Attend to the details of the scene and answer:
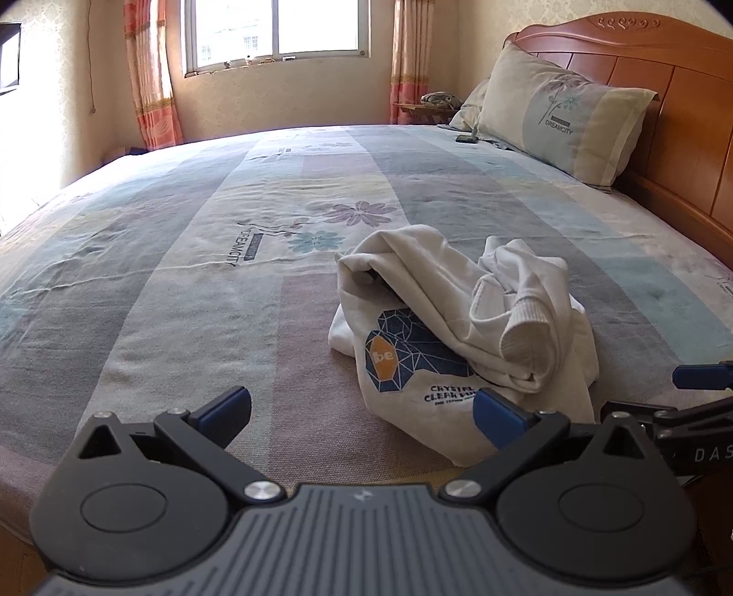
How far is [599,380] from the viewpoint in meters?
0.240

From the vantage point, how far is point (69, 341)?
0.271 meters

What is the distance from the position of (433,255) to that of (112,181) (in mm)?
1141

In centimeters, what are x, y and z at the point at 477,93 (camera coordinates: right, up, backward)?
(56.4, 106.5, -137.7)

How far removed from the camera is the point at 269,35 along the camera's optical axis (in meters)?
1.884

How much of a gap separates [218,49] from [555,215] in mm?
2672

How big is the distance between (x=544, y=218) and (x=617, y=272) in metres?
0.177

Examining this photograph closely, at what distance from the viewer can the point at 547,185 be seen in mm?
686

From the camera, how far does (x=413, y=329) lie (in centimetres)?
22.9

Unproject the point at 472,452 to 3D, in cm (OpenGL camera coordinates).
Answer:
(6.2, -8.1, -17.6)

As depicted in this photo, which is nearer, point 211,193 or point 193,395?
point 193,395

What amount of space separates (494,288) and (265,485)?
0.178m

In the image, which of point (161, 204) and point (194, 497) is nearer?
point (194, 497)

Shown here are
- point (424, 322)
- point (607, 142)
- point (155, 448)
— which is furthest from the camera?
point (607, 142)

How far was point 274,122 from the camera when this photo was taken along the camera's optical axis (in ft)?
7.254

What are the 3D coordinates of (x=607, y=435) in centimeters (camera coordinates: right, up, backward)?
(6.4, -3.3, -6.8)

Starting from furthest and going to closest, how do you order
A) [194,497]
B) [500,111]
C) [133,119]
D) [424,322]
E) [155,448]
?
1. [133,119]
2. [500,111]
3. [424,322]
4. [155,448]
5. [194,497]

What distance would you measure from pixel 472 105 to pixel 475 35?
0.972 m

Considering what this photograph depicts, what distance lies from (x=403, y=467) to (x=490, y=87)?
1.303 m

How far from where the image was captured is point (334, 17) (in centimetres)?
186.6

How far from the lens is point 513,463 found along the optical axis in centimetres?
6.7

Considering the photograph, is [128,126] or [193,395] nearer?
[193,395]

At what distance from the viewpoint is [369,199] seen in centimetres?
55.4
